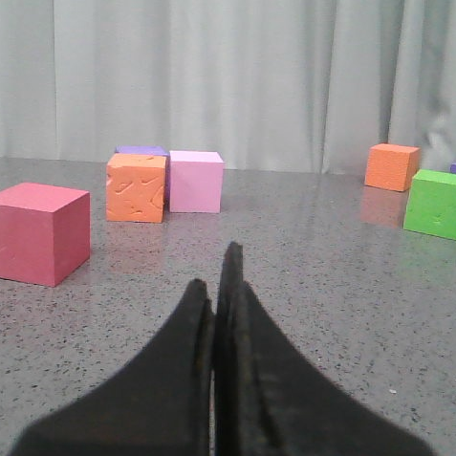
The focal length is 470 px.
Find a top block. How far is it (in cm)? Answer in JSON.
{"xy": [391, 163], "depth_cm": 70.8}
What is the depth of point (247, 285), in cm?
10.8
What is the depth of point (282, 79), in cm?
75.7
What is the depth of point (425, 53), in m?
0.776
